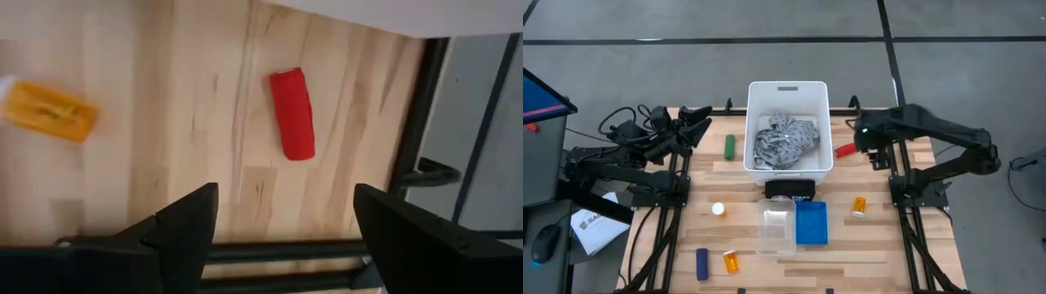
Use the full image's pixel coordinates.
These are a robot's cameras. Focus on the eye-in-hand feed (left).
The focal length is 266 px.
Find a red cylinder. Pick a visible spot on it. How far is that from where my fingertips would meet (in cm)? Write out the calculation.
Where the fingertips would meet: pixel (288, 193), depth ≈ 10.9 cm
Red cylinder: pixel (293, 115), depth ≈ 30.1 cm
Ahead = object depth - fingertip depth = 30.1 - 10.9 = 19.2 cm
Right of the fingertips ≈ 2.5 cm
Down from the fingertips ≈ -5.5 cm
Total distance = sqrt(ahead^2 + right^2 + down^2) = sqrt(19.2^2 + 2.5^2 + (-5.5)^2) = 20.1 cm
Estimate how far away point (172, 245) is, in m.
0.065
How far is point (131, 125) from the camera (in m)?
0.278
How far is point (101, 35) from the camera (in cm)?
25.1
